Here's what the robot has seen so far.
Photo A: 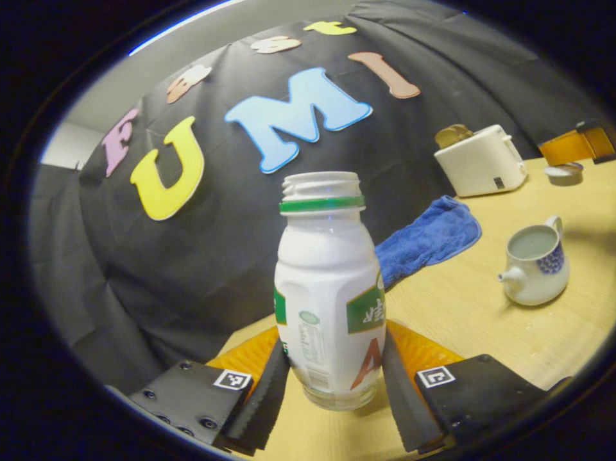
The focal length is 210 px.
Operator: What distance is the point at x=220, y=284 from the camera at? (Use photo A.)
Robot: Roughly 56.6 centimetres.
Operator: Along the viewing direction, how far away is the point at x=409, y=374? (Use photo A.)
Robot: Roughly 6.1 centimetres.
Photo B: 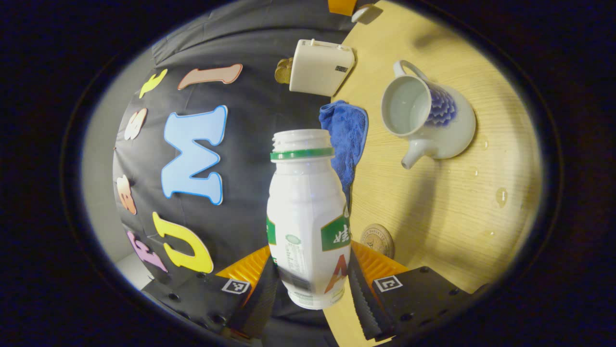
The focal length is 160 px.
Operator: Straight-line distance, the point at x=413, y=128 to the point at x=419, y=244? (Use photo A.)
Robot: Roughly 40.1 centimetres.
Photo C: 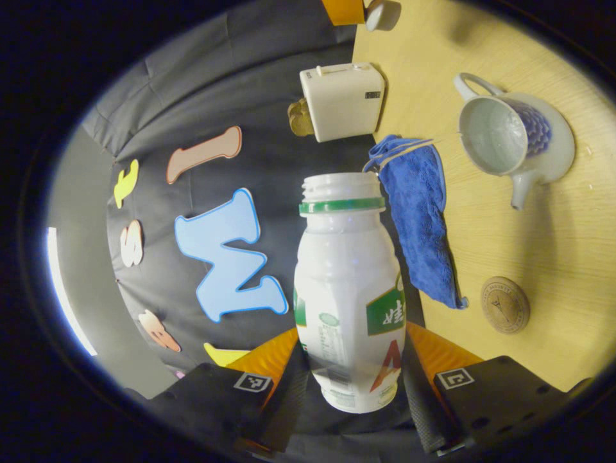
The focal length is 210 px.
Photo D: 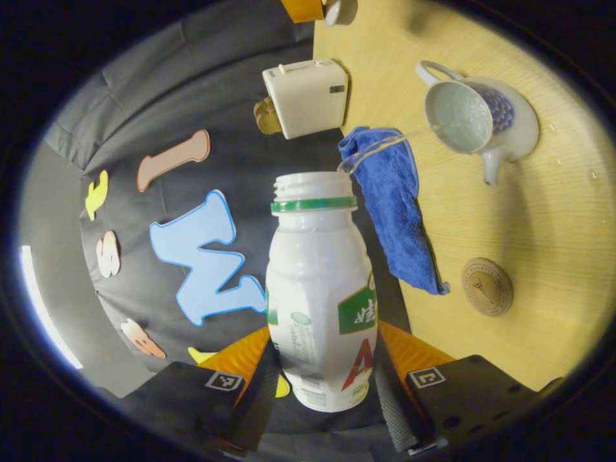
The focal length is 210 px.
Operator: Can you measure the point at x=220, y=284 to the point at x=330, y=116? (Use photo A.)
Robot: Roughly 63.6 centimetres.
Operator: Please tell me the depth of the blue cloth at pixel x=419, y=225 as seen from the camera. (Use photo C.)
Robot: Roughly 34.9 centimetres.
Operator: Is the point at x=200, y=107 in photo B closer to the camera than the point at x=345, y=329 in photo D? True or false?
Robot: False.
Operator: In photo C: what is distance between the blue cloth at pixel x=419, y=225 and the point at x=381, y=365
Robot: Roughly 33.8 centimetres.
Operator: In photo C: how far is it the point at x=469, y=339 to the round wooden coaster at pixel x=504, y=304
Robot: Roughly 20.7 centimetres.
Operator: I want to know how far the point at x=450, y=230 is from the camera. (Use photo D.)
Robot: Roughly 26.8 centimetres.
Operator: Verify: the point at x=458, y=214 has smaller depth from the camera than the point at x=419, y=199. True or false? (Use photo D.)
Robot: True.
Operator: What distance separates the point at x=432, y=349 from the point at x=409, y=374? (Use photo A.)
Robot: Roughly 2.8 centimetres.
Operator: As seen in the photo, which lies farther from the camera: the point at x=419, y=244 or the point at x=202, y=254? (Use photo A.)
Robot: The point at x=202, y=254.
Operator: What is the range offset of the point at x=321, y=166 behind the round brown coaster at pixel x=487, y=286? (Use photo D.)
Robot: Roughly 29.0 centimetres.
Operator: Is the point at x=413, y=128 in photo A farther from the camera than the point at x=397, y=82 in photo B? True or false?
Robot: True.
